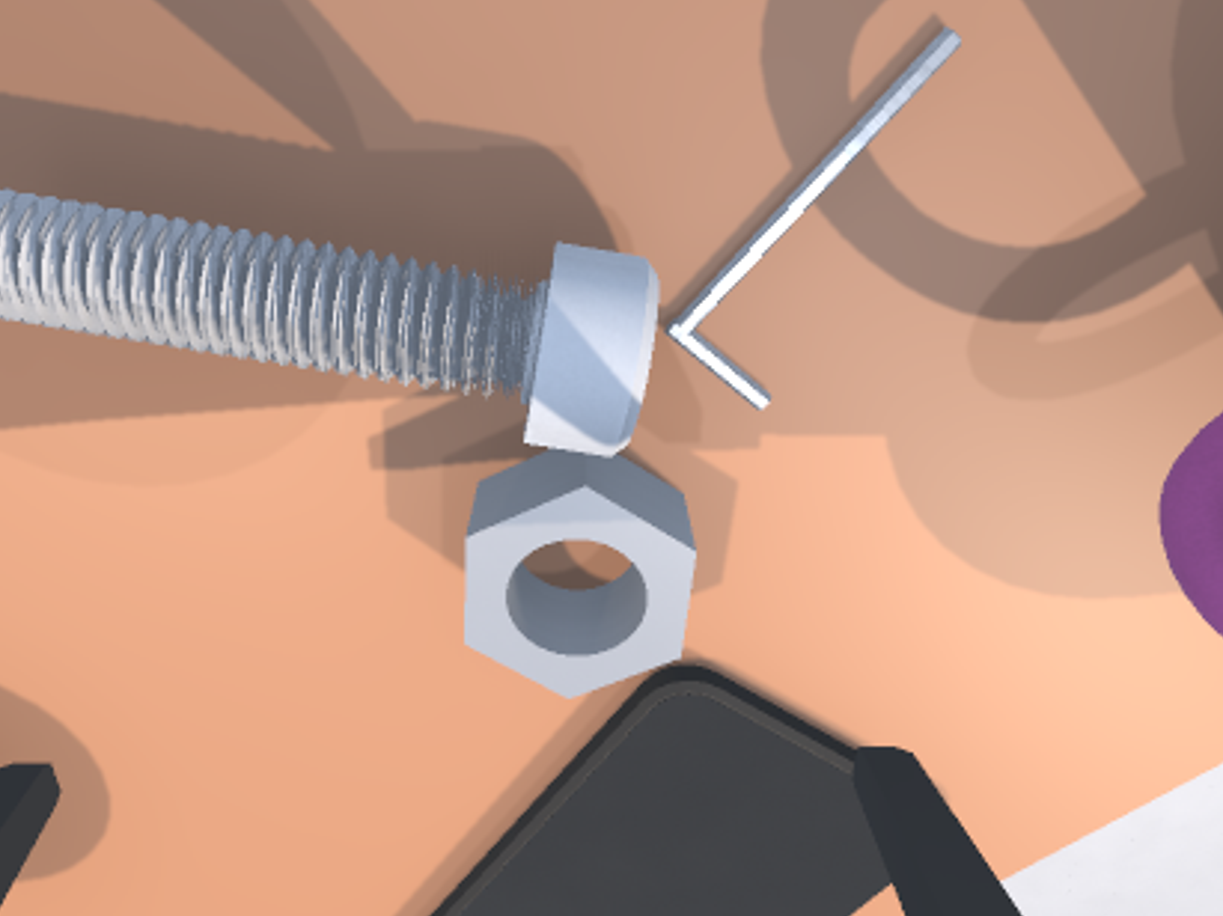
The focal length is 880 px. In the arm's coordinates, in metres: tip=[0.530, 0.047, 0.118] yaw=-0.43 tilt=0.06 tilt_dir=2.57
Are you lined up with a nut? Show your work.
Nut: pixel (578, 620)
Where the gripper would land: (491, 558)
Gap right in the picture ≈ 0.014 m
Gap up in the picture ≈ -0.021 m
Picture right, in the arm's axes = (cos(yaw), sin(yaw)) = (cos(-0.43), sin(-0.43)) = (0.909, -0.417)
Picture up, in the arm's axes = (-sin(yaw), cos(yaw)) = (0.417, 0.909)
Move = gap right × picture right + gap up × picture up = 0.014 × (0.909, -0.417) + (-0.021) × (0.417, 0.909) = (0.004, -0.025) m
Goal = tip + move = (0.530, 0.047) + (0.004, -0.025) = (0.534, 0.022) m
Distance to move = √(0.004² + (-0.025)²) = 0.025 m
Lined up (within 0.02 m)? 0.025 ≥ 0.02, so no
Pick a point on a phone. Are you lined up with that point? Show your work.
Phone: pixel (644, 878)
Where the gripper would land: (491, 558)
Gap right in the picture ≈ 0.030 m
Gap up in the picture ≈ -0.093 m
Picture right, in the arm's axes = (cos(yaw), sin(yaw)) = (cos(-0.43), sin(-0.43)) = (0.909, -0.417)
Picture up, in the arm's axes = (-sin(yaw), cos(yaw)) = (0.417, 0.909)
Move = gap right × picture right + gap up × picture up = 0.030 × (0.909, -0.417) + (-0.093) × (0.417, 0.909) = (-0.012, -0.097) m
Goal = tip + move = (0.530, 0.047) + (-0.012, -0.097) = (0.518, -0.050) m
Distance to move = √((-0.012)² + (-0.097)²) = 0.098 m
Lined up (within 0.02 m)? 0.098 ≥ 0.02, so no
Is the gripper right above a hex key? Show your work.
Hex key: pixel (793, 209)
Where the gripper would land: (491, 558)
Gap right in the picture ≈ 0.047 m
Gap up in the picture ≈ 0.053 m
Picture right, in the arm's axes = (cos(yaw), sin(yaw)) = (cos(-0.43), sin(-0.43)) = (0.909, -0.417)
Picture up, in the arm's axes = (-sin(yaw), cos(yaw)) = (0.417, 0.909)
Move = gap right × picture right + gap up × picture up = 0.047 × (0.909, -0.417) + 0.053 × (0.417, 0.909) = (0.065, 0.029) m
Goal = tip + move = (0.530, 0.047) + (0.065, 0.029) = (0.595, 0.076) m
Distance to move = √(0.065² + 0.029²) = 0.071 m
Lined up (within 0.02 m)? 0.071 ≥ 0.02, so no
